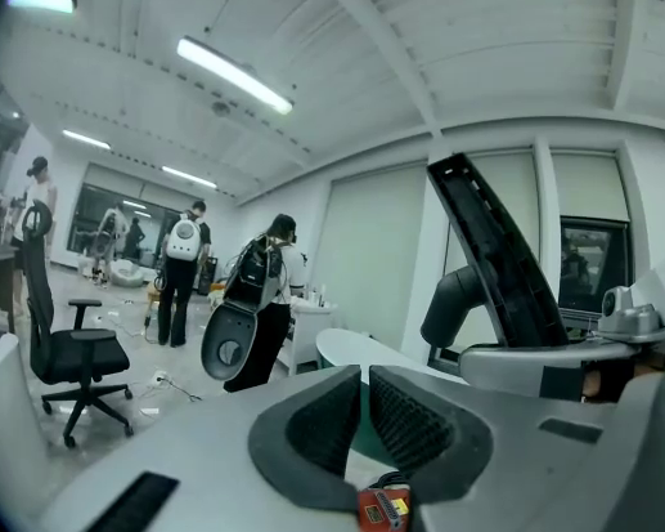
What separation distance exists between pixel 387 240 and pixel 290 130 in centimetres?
198.9

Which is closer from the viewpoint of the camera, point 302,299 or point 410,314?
point 410,314

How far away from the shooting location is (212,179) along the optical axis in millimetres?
3829

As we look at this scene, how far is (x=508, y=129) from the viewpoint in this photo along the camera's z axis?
108.9 centimetres

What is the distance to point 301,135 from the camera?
2.438m

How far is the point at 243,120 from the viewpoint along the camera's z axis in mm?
2076

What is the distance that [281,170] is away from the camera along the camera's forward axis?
3590 millimetres

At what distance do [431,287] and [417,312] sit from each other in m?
0.241

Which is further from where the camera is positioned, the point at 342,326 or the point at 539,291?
the point at 342,326

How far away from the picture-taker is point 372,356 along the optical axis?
4.823ft

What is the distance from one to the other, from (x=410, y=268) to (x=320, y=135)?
6.893 ft

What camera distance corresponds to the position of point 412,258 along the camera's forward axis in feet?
5.886

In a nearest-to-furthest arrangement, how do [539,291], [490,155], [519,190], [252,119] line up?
[539,291] → [519,190] → [490,155] → [252,119]

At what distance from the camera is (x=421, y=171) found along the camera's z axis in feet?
6.214

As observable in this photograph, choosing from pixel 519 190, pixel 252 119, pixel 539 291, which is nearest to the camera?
pixel 539 291

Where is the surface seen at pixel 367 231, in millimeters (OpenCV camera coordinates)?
(408, -417, 2264)

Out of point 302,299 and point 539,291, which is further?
point 302,299

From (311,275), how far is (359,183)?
1.433 m

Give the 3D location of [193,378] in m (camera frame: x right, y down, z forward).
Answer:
(-1.251, 0.958, 1.422)

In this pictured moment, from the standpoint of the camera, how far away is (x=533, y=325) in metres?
0.083

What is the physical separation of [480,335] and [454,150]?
1.801 metres

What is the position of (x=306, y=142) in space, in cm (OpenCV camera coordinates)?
(-41.2, -177.5, 256.7)

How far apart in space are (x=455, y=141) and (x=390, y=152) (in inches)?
30.27
